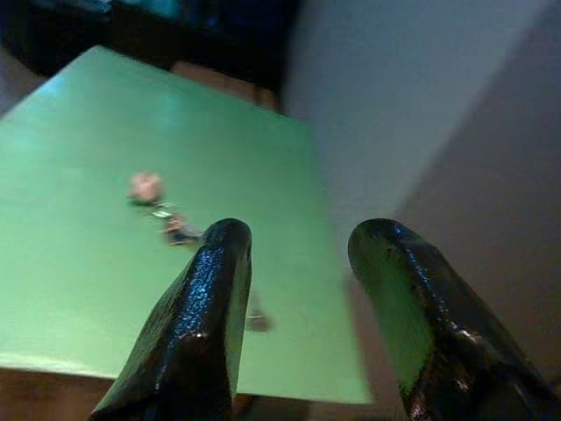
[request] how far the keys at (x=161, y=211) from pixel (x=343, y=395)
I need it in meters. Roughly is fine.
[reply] Approximately 0.26 m
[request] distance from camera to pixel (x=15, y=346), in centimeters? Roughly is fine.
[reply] Approximately 25 cm
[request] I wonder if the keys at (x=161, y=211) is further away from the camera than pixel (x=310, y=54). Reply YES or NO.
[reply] NO
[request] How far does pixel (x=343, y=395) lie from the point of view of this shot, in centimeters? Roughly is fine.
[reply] Approximately 31 cm
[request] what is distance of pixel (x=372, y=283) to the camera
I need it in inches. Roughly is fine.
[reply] Approximately 4 in
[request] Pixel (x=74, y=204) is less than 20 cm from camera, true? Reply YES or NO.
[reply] NO
